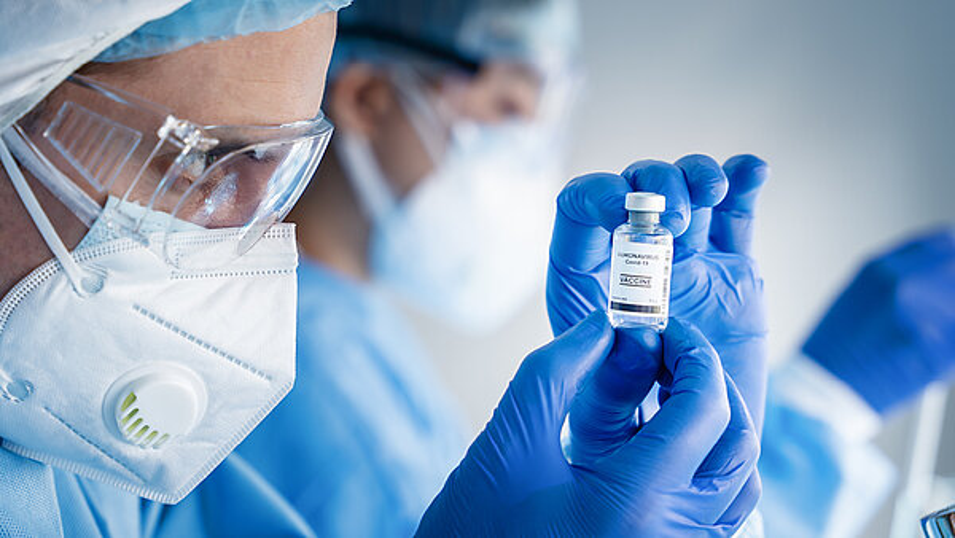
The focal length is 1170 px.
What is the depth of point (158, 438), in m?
0.455
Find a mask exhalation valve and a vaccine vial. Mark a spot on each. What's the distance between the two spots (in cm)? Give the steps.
Mask exhalation valve: at (155, 405), depth ≈ 44.6 cm
Vaccine vial: at (640, 265), depth ≈ 43.5 cm
Difference across the image ≈ 19.1 cm
Depth difference = 44.6 − 43.5 = 1.1 cm
Total distance = √(difference across the image² + depth difference²) = √(19.1² + 1.1²) = 19.1 cm
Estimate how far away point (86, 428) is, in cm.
44.7
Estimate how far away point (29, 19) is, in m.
0.390
